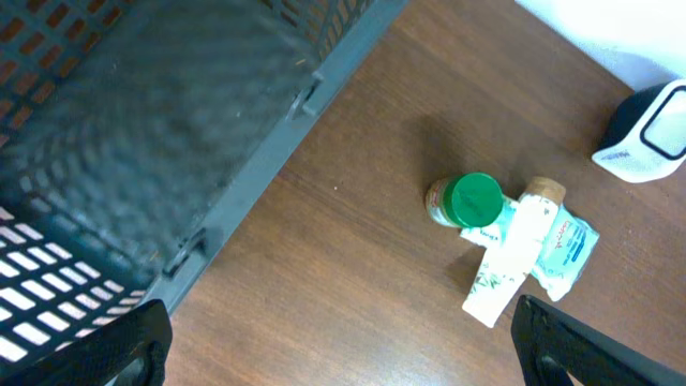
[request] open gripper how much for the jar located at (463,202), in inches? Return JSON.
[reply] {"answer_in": 2.4}
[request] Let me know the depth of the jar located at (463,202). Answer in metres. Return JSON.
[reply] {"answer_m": 0.405}
